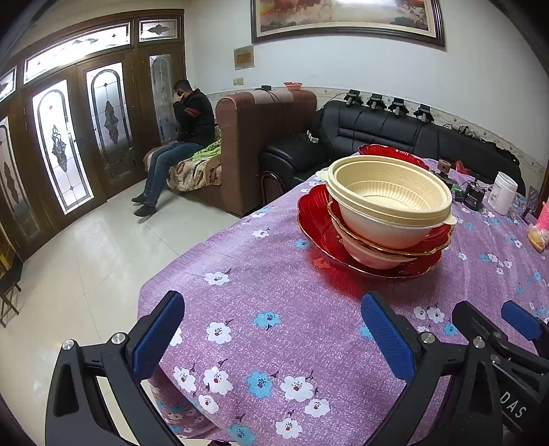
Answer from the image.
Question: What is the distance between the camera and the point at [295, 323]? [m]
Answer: Approximately 0.19 m.

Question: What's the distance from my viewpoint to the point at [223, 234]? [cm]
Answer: Approximately 29 cm.

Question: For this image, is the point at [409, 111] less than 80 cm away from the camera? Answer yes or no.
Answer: No.

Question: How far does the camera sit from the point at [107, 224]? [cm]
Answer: Approximately 171 cm.

